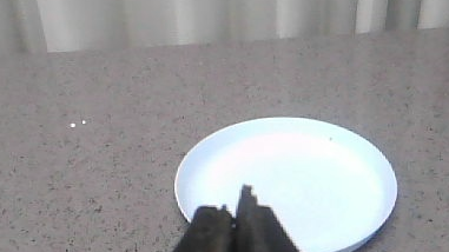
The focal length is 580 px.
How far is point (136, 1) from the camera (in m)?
0.751
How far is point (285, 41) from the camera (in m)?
0.756
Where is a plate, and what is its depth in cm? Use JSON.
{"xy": [325, 180], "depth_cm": 50.9}
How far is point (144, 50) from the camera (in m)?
0.756
